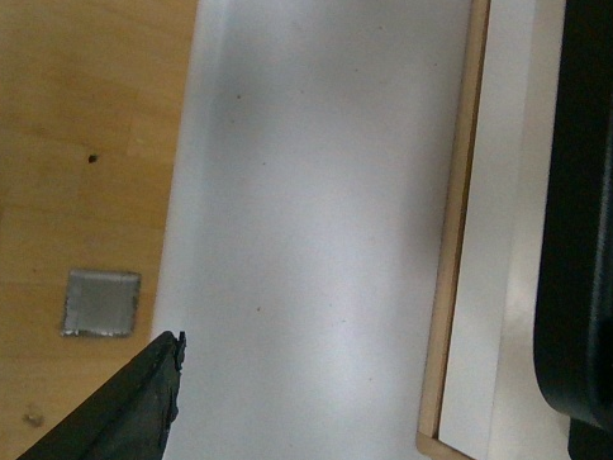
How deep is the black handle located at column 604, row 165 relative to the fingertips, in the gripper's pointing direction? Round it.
1cm from the fingertips.
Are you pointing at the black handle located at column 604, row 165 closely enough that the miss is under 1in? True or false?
false
